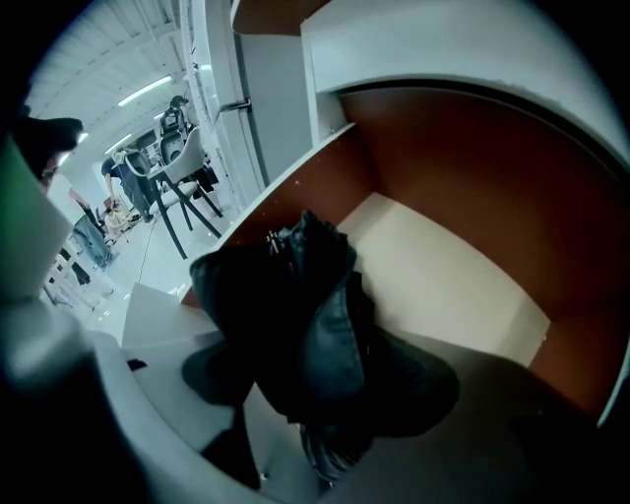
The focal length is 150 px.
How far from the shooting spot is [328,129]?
12.4 centimetres

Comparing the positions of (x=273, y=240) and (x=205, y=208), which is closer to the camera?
(x=273, y=240)

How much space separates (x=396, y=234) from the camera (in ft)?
0.52

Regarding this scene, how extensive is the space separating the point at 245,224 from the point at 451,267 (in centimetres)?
20.5

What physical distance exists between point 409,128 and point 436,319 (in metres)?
0.16

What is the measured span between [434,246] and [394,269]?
52 mm

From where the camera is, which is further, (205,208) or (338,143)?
(205,208)

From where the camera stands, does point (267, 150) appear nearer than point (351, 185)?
No

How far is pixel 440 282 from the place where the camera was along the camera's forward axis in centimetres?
11.6

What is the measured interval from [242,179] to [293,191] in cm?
22.4

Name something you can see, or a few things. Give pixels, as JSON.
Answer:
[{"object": "folded black umbrella", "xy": [304, 316]}]

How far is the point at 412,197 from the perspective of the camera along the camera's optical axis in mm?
148

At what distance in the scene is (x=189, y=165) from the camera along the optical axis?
629 millimetres

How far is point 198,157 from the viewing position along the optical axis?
66.8 centimetres

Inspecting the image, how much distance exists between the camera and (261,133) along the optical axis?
24.7 cm

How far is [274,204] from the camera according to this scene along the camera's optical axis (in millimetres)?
134

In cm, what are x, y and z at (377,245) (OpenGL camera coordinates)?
(6.9, 0.7, -16.0)

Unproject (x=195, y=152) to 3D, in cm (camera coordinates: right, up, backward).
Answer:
(-71.9, 59.8, -63.9)
